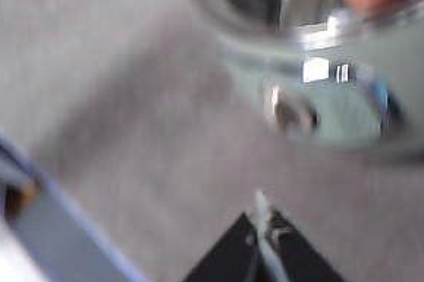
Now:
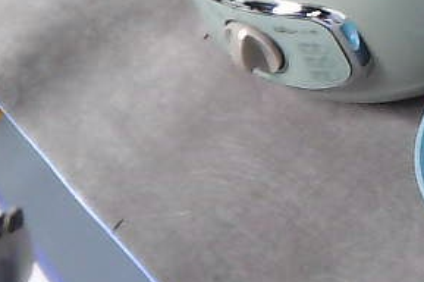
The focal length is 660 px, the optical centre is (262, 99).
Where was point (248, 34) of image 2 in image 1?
[281, 92]
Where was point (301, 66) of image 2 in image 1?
[333, 123]
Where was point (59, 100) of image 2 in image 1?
[99, 170]
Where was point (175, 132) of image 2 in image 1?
[212, 196]
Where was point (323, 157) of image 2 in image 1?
[358, 214]
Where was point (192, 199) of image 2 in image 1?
hidden
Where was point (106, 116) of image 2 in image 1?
[144, 184]
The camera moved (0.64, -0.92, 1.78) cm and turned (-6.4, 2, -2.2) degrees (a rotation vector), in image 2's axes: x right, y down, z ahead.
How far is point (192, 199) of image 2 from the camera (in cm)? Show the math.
Match in image 1: hidden, so can't triangulate
Depth by eye ≈ 43.9 cm
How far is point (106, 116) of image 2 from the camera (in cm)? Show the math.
Match in image 1: (144, 184)
Lens distortion: small
With the camera's turn undone = (144, 184) rotated by (6.4, -2, 2.2) degrees = (119, 105)
Parallax in x = 119 − 106 = 13 px
Pixels from centre = 119 − 262 = -143 px
Depth = (focal length × move right − pixels from centre × move ahead) ÷ parallax = (660 × 0.64 − (-143) × 1.78) ÷ 13 = (422.4 − (-254.54)) ÷ 13 = 676.94 ÷ 13 = 52.1 cm
